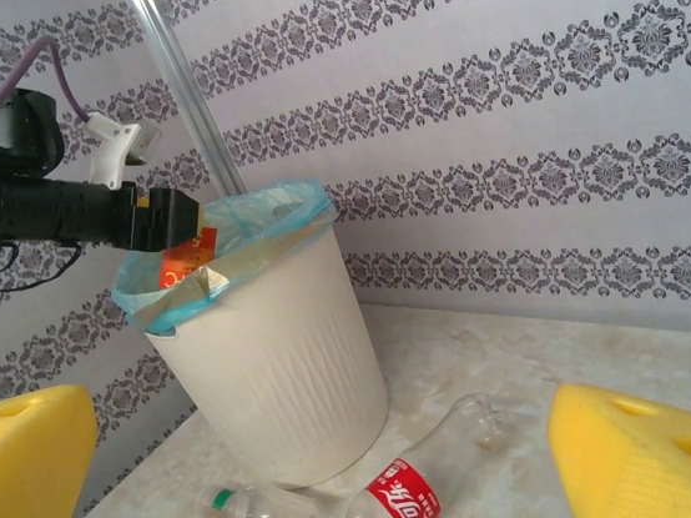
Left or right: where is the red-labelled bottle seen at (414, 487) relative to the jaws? Confirmed: right.
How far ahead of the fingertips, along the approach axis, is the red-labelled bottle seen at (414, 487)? About 23.3 cm.
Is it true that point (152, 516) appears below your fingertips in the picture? Yes.
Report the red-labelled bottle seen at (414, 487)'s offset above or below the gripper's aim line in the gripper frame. It's 34.7 cm down in the gripper's frame.
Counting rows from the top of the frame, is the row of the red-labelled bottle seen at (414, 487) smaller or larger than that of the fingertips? The row number is larger for the red-labelled bottle seen at (414, 487).
